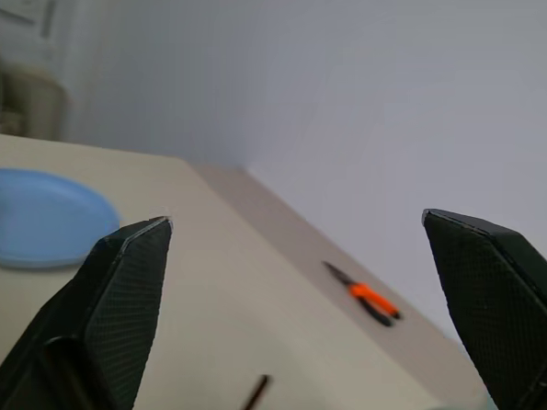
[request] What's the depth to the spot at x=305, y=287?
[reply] 57.4 cm.
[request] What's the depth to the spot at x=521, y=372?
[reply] 6.5 cm.
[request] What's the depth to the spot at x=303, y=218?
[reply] 83.0 cm.
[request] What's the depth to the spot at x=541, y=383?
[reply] 6.3 cm.
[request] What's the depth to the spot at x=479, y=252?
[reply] 7.7 cm.
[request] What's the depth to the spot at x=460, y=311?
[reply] 8.5 cm.
